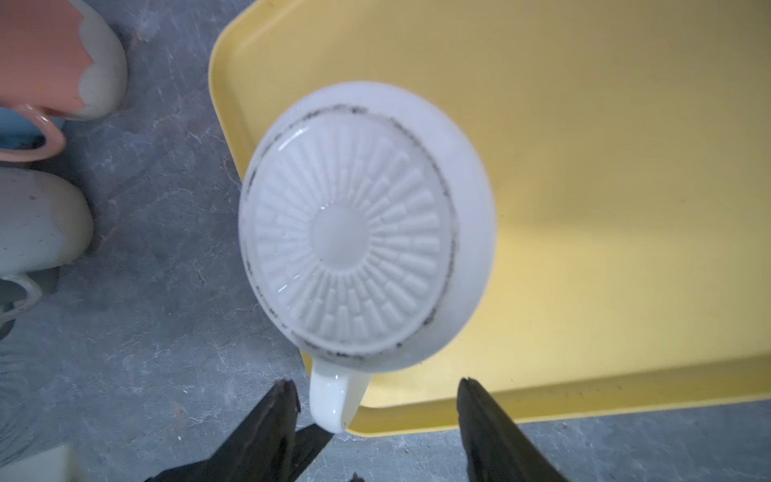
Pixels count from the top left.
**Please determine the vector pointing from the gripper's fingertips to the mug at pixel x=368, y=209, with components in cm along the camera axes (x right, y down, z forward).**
(-0.2, -5.9, -1.4)

